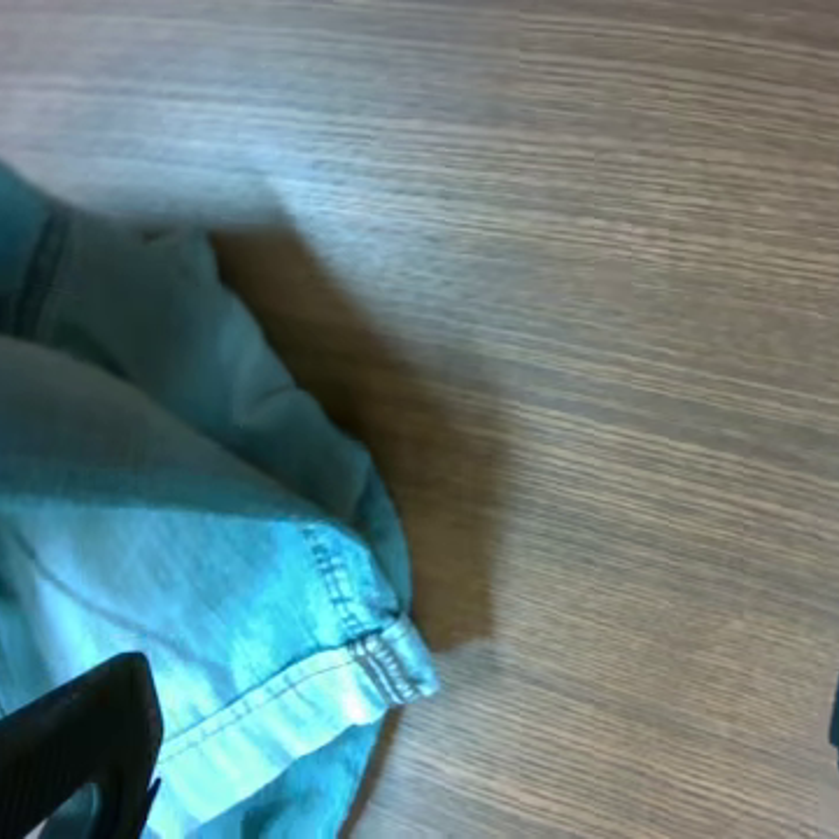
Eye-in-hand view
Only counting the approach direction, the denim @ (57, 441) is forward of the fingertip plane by 0.11 m.
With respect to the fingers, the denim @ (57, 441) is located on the left.
